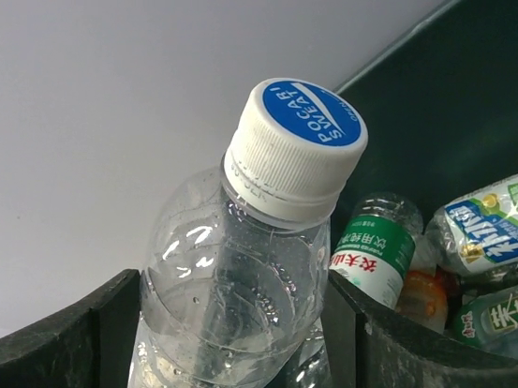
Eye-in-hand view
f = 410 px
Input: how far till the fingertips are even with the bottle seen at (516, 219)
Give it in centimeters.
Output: 11.2 cm
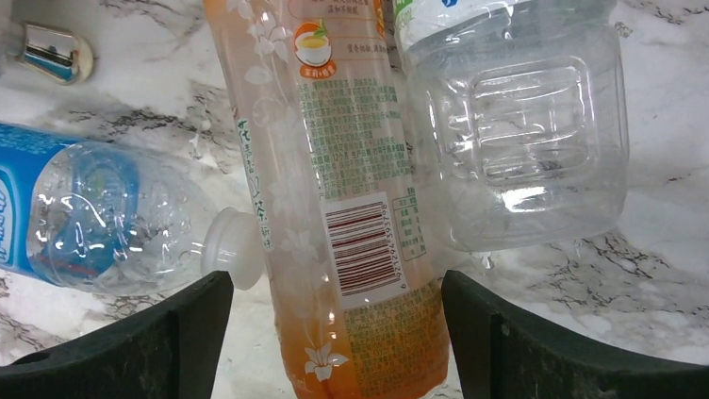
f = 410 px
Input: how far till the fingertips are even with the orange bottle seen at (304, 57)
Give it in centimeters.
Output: 3.3 cm
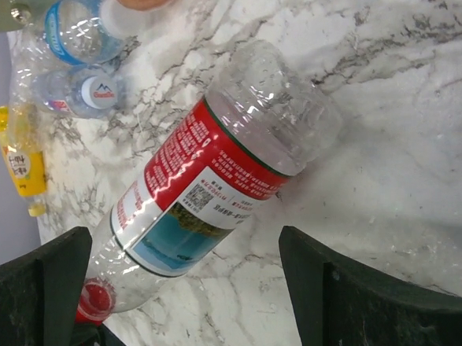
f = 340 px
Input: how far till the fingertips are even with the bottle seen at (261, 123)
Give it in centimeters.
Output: 3.7 cm
